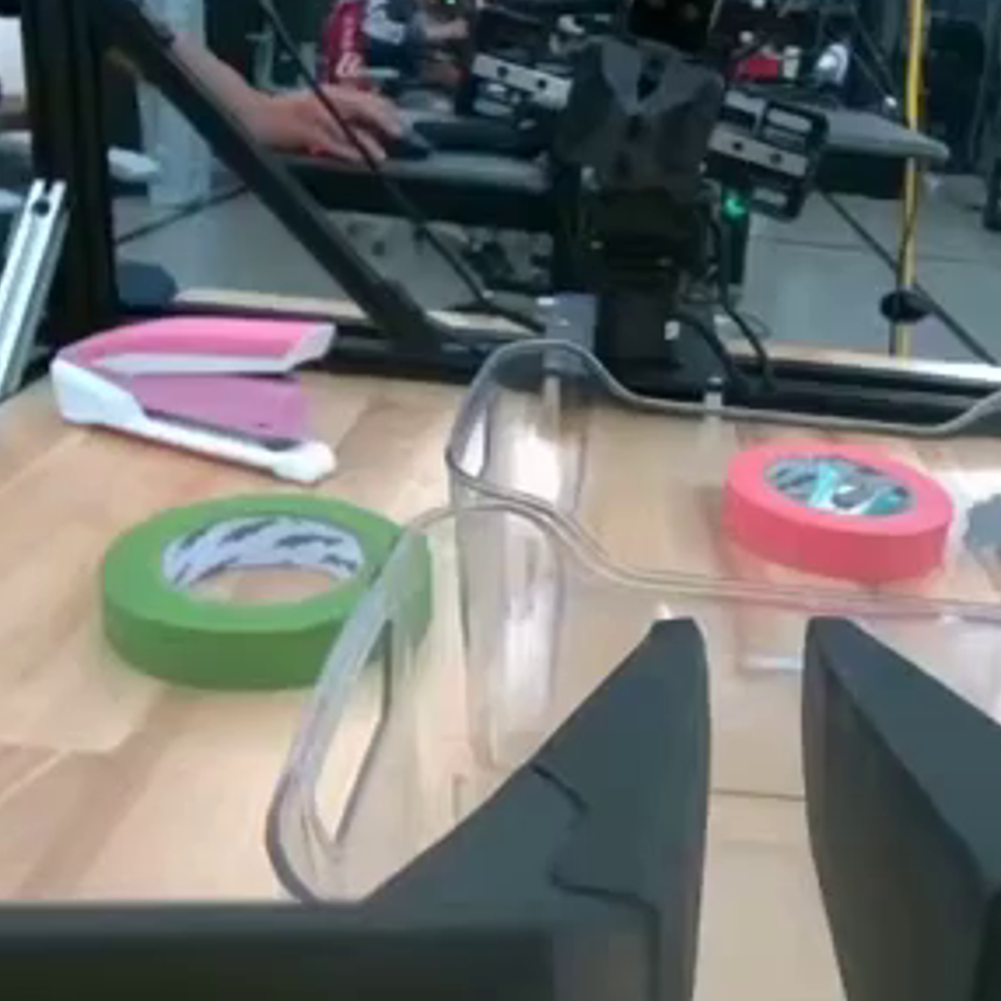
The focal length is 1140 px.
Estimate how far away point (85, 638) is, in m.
0.428
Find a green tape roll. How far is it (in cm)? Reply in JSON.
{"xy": [201, 642], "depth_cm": 40.2}
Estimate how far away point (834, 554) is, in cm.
54.4
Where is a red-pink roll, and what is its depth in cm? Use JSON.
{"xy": [841, 512], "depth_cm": 55.9}
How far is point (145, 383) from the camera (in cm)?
59.9
